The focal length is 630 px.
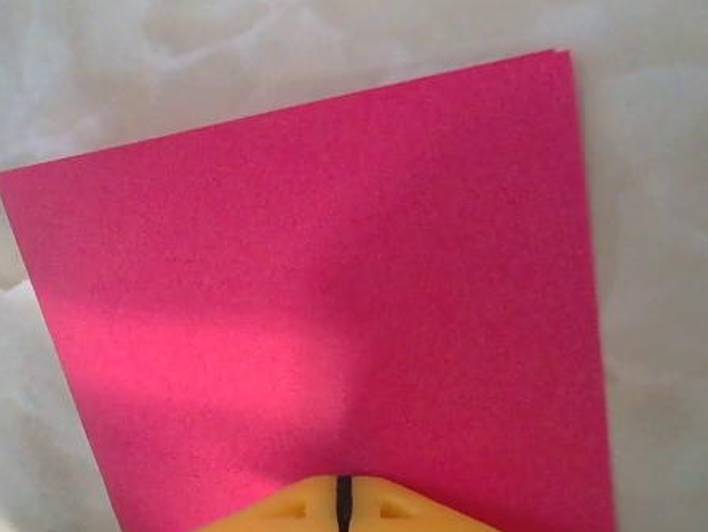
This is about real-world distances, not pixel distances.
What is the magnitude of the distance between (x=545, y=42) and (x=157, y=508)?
0.108 metres

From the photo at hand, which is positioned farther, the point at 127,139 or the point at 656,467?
the point at 127,139

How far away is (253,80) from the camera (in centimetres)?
8.5

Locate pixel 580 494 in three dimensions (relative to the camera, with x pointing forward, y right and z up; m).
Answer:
(0.075, 0.027, -0.027)

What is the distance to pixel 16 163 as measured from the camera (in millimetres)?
119

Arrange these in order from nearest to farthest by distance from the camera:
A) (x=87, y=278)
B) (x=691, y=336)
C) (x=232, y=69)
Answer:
(x=691, y=336) < (x=232, y=69) < (x=87, y=278)

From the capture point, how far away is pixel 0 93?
0.379ft

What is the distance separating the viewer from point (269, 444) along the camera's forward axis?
0.327ft

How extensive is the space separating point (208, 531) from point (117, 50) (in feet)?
0.235

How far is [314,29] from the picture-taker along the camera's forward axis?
0.078m

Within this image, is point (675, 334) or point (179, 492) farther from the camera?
point (179, 492)

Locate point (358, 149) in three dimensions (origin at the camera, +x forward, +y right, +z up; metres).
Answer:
(0.078, 0.001, 0.014)

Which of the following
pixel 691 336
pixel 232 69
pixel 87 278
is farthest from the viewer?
pixel 87 278

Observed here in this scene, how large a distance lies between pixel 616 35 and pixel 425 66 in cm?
2.0

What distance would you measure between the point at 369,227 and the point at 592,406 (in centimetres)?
3.4

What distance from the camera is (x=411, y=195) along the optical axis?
0.076m

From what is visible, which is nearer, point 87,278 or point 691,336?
point 691,336

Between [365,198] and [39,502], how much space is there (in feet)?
0.410

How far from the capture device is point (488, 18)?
6.7 centimetres

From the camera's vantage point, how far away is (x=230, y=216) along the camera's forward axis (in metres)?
0.092

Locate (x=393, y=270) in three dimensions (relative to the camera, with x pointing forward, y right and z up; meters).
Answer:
(0.080, 0.005, -0.001)

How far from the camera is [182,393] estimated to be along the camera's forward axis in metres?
0.108

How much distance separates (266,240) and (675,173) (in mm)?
52
